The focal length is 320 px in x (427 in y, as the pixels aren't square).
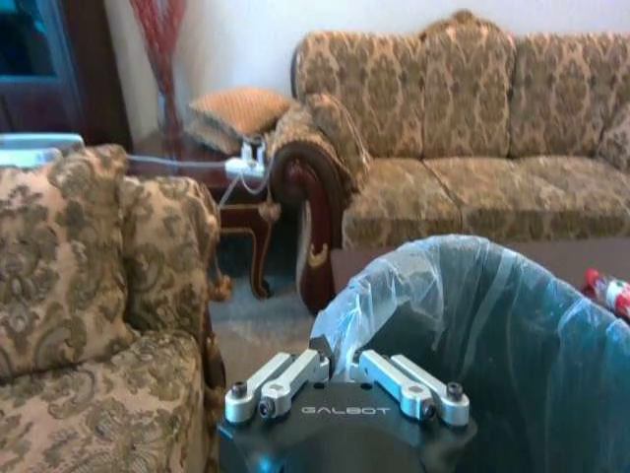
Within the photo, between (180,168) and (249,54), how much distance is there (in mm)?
777

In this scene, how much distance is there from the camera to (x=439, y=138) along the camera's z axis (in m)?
1.824

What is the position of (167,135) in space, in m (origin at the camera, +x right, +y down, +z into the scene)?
(-0.896, -0.450, 1.860)

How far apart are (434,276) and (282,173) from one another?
1.114m

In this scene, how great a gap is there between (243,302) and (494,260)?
1431 millimetres

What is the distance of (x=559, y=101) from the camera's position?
70.77 inches

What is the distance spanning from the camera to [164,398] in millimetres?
669

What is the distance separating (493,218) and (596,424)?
127.3 centimetres

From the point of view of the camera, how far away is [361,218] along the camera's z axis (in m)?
1.342

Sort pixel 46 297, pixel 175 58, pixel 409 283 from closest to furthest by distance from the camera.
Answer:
pixel 409 283, pixel 46 297, pixel 175 58

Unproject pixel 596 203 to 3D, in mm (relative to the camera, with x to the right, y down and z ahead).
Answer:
(1220, -112, 1398)

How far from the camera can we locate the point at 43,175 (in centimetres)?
75.1

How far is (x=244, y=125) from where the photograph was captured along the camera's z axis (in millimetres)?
1543

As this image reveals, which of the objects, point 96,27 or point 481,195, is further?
point 96,27

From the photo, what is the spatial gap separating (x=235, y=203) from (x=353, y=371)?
1317mm

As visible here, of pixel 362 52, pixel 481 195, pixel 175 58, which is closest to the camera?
pixel 481 195

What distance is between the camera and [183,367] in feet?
2.411

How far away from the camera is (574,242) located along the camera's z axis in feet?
3.366

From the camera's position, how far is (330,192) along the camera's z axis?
1.343m

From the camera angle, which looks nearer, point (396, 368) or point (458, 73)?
point (396, 368)

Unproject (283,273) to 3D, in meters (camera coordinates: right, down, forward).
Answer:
(-0.190, 0.136, 1.628)

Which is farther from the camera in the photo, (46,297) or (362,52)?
(362,52)

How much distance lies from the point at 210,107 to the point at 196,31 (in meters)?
0.540
